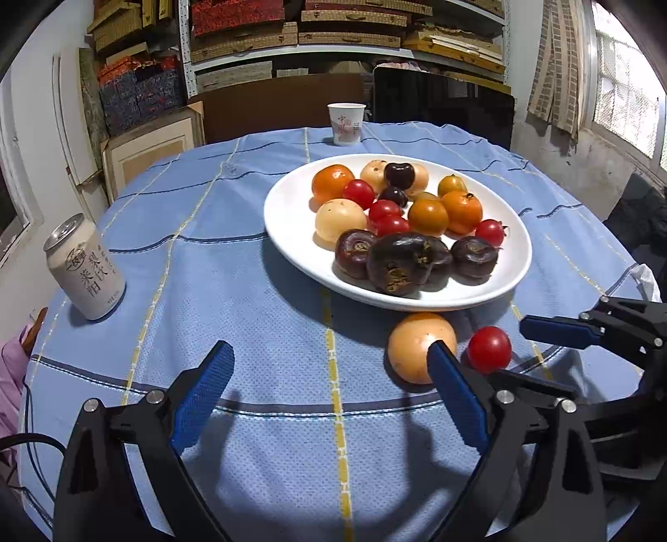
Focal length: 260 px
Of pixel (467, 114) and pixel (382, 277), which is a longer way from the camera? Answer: Pixel (467, 114).
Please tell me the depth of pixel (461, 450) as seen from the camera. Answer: 10.5 cm.
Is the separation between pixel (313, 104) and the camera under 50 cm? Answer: No.
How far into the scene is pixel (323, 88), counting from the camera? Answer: 103.0 cm.
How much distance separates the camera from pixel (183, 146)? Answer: 99.9 cm.
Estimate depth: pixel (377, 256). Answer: 15.5 cm.
